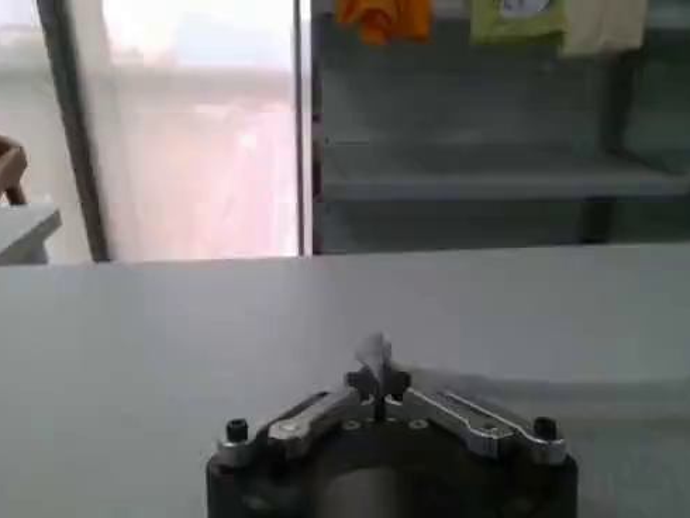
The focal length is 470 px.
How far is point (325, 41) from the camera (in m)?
1.23
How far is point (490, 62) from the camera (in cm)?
130.5
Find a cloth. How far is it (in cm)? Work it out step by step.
Pixel: (389, 24)
Endpoints: (338, 22), (430, 22)
Apparent size = 430 - 338 = 92 px
Actual size: about 17.5 cm
Depth = focal length * actual size / apparent size = 470 * 17.5 / 92 = 89.4 cm
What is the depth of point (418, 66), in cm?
128.3
